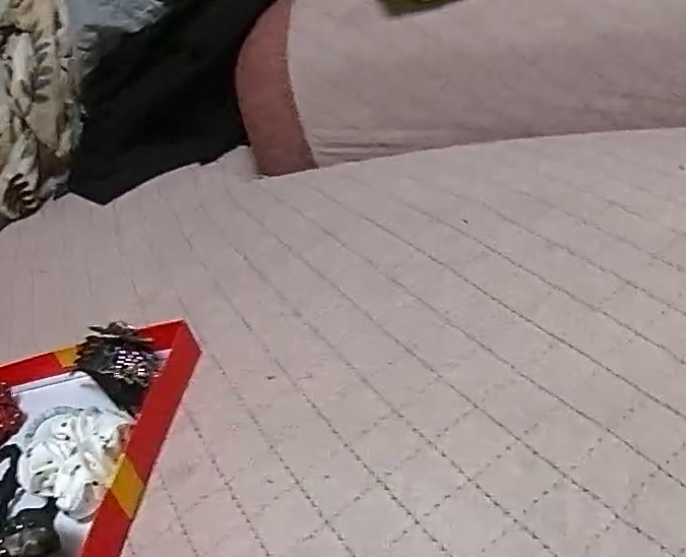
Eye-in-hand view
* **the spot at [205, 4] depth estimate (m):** 0.786
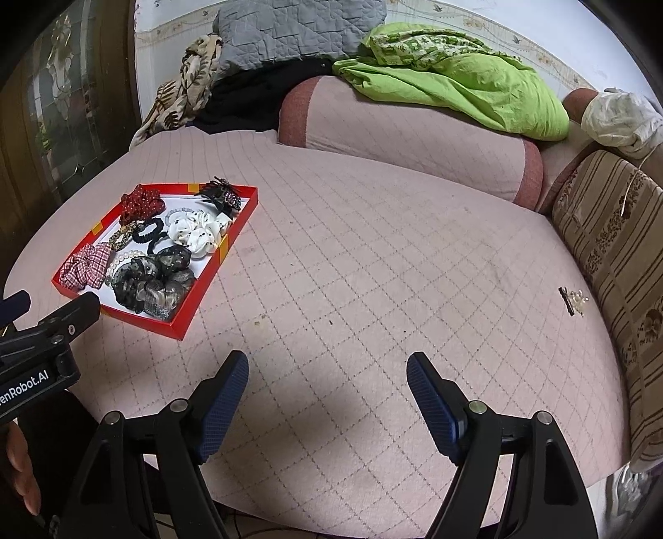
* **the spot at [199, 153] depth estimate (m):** 0.536
